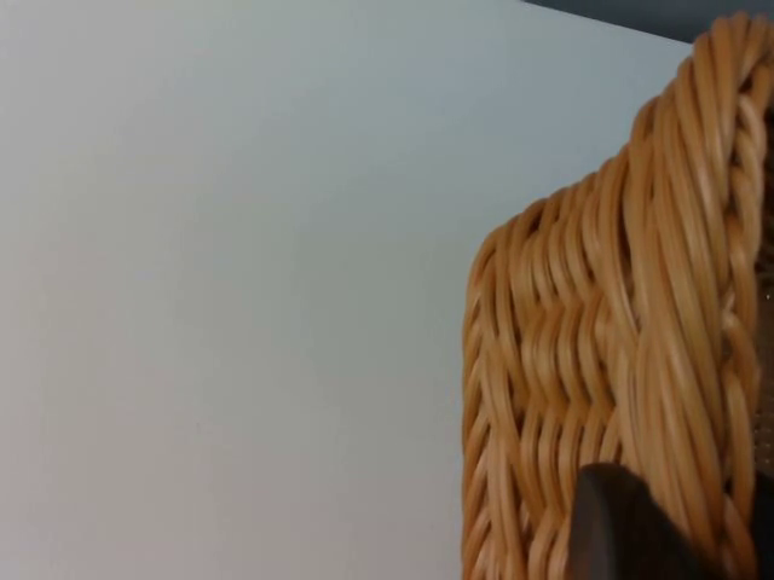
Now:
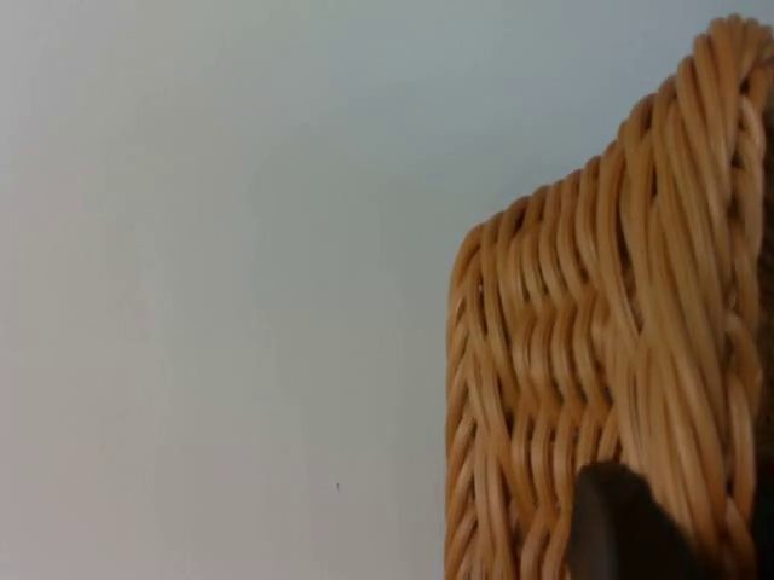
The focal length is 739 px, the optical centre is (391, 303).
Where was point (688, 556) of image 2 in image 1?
on the gripper
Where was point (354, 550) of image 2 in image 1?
out of view
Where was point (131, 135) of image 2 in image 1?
[199, 335]
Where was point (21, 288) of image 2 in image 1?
[95, 470]
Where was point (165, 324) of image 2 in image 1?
[215, 504]
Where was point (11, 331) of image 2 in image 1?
[83, 510]
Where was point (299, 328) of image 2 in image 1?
[334, 507]
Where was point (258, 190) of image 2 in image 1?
[303, 380]
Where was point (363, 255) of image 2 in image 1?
[394, 438]
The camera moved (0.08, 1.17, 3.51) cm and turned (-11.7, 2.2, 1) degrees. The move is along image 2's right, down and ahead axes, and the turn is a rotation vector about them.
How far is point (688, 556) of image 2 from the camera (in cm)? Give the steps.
Match in image 1: it moves with the camera, so can't triangulate
Depth by eye ≈ 8.8 cm
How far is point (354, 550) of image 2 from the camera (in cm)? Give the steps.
Match in image 1: out of view, so can't triangulate
Depth by eye ≈ 28.9 cm
